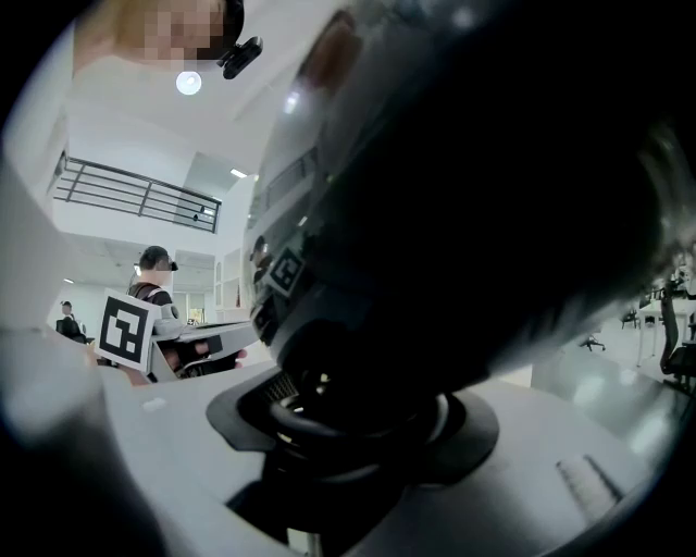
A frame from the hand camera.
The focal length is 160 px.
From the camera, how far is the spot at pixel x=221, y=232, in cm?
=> Its depth is about 264.2 cm.
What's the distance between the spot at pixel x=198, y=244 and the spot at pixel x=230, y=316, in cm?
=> The distance is about 220.2 cm.
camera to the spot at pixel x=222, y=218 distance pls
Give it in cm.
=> The camera is 274.1 cm from the spot at pixel x=222, y=218.
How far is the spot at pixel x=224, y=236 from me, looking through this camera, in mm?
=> Its depth is about 2504 mm.
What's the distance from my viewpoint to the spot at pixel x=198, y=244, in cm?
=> It's about 252.4 cm away.
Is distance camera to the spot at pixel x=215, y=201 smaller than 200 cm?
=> No.
